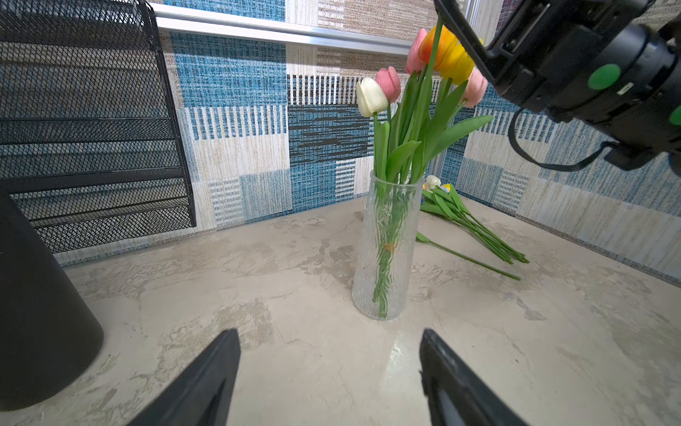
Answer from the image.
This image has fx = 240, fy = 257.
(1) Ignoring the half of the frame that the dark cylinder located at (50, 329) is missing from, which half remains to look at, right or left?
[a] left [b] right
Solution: [a] left
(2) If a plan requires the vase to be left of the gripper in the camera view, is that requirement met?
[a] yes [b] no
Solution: [b] no
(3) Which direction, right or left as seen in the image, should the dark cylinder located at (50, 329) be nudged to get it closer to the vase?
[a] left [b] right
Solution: [b] right
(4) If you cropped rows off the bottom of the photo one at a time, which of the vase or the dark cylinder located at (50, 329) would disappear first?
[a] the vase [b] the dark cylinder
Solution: [b] the dark cylinder
